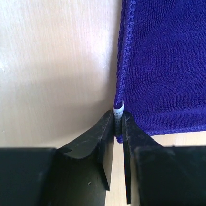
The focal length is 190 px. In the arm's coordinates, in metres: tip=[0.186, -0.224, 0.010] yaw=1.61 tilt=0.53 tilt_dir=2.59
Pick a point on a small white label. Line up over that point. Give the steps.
Small white label: pixel (118, 112)
Going straight down, the gripper lands at: (118, 114)
Offset right in the picture ≈ -0.002 m
Offset up in the picture ≈ 0.007 m
Picture right, in the arm's axes = (cos(yaw), sin(yaw)) = (cos(1.61), sin(1.61)) = (-0.039, 0.999)
Picture up, in the arm's axes = (-sin(yaw), cos(yaw)) = (-0.999, -0.039)
Move = offset right × picture right + offset up × picture up = -0.002 × (-0.039, 0.999) + 0.007 × (-0.999, -0.039) = (-0.007, -0.002) m
New position = tip + move = (0.186, -0.224) + (-0.007, -0.002) = (0.179, -0.226) m
Distance to move = √((-0.007)² + (-0.002)²) = 0.007 m
Lined up already (within 0.02 m)? 0.007 < 0.02, so yes
